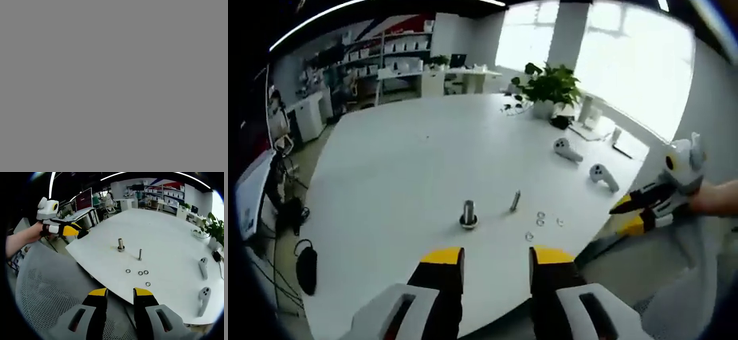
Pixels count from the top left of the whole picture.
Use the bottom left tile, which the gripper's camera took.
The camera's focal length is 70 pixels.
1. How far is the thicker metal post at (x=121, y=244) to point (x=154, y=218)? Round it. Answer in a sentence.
The direct distance between the thicker metal post at (x=121, y=244) and point (x=154, y=218) works out to 0.60 m.
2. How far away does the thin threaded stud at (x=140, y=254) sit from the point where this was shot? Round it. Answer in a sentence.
The depth of the thin threaded stud at (x=140, y=254) is 0.29 m.
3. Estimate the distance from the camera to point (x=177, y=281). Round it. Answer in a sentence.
Point (x=177, y=281) has a depth from the camera of 0.21 m.
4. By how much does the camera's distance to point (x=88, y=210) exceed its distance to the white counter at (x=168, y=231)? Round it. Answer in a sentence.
From the camera, point (x=88, y=210) is more distant than the white counter at (x=168, y=231) by 0.14 m.
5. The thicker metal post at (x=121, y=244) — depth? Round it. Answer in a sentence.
The range from the camera to the thicker metal post at (x=121, y=244) is 0.35 m.
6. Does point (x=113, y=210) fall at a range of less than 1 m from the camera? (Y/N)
N
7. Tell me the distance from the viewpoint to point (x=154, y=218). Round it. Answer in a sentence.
The photo places point (x=154, y=218) at a depth of 0.65 m.
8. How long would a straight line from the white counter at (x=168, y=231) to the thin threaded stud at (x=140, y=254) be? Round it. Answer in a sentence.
The actual distance between the white counter at (x=168, y=231) and the thin threaded stud at (x=140, y=254) is close to 0.38 m.
